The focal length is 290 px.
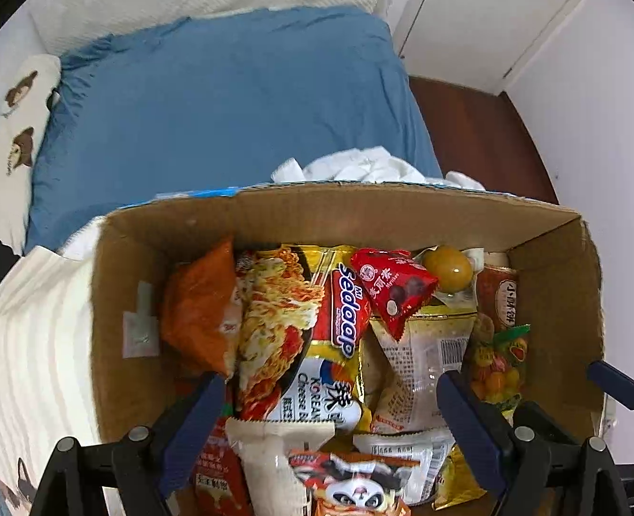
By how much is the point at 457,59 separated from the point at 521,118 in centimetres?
60.4

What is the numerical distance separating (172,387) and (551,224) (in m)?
0.323

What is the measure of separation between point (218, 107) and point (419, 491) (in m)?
0.863

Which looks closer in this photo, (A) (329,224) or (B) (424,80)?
(A) (329,224)

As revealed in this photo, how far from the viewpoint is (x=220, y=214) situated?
0.498ft

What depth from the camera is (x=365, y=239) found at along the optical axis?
0.207m

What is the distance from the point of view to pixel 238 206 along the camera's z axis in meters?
0.147

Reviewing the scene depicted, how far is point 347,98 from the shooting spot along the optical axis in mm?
731

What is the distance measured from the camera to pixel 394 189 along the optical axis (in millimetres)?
141

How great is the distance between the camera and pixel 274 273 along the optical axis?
0.196m

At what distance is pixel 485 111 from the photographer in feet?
4.756

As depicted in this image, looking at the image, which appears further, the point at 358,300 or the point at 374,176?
the point at 374,176

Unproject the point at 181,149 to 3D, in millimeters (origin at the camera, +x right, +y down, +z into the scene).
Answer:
(-337, -276, 639)

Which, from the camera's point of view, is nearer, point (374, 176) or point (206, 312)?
point (206, 312)

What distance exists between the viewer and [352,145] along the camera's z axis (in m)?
0.671

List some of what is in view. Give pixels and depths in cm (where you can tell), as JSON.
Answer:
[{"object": "blue blanket", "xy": [233, 111], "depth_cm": 68.4}, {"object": "open cardboard box", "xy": [176, 234], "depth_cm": 16.9}, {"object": "striped cover", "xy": [33, 348]}, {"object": "small red packet", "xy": [394, 289], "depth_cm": 18.0}, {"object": "yellow noodle pack", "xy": [323, 329], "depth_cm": 18.5}, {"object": "clear wrapper", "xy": [449, 264]}]

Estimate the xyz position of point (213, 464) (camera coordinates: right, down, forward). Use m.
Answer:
(-0.082, 0.154, 0.171)

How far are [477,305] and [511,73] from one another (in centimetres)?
202.9
